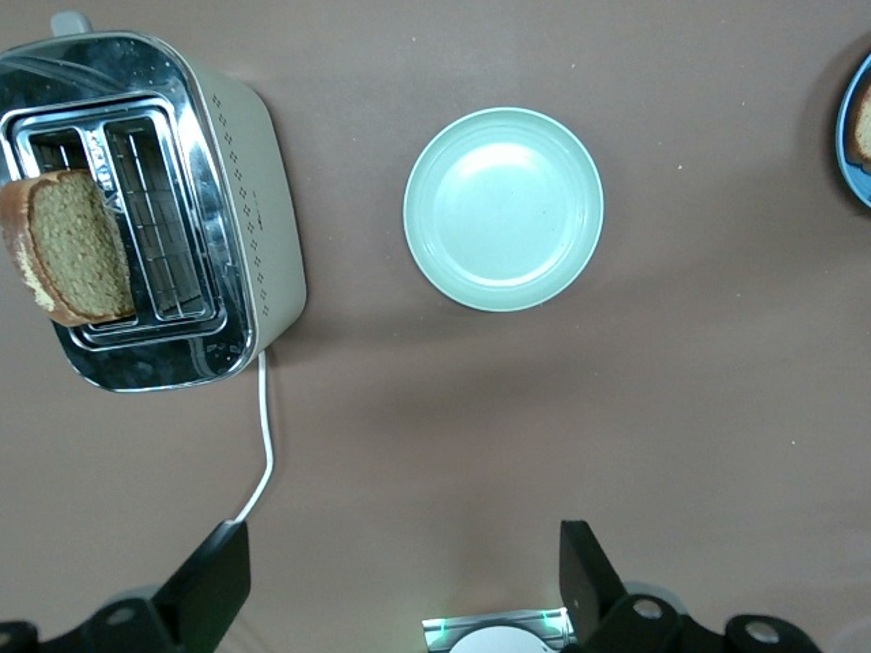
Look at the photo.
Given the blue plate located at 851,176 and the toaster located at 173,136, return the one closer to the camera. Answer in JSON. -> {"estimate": "toaster"}
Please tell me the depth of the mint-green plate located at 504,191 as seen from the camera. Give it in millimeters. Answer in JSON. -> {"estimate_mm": 535}
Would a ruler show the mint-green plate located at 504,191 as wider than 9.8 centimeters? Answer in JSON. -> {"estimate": true}
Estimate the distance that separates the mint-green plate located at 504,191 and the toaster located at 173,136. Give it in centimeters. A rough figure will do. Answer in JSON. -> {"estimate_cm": 30}
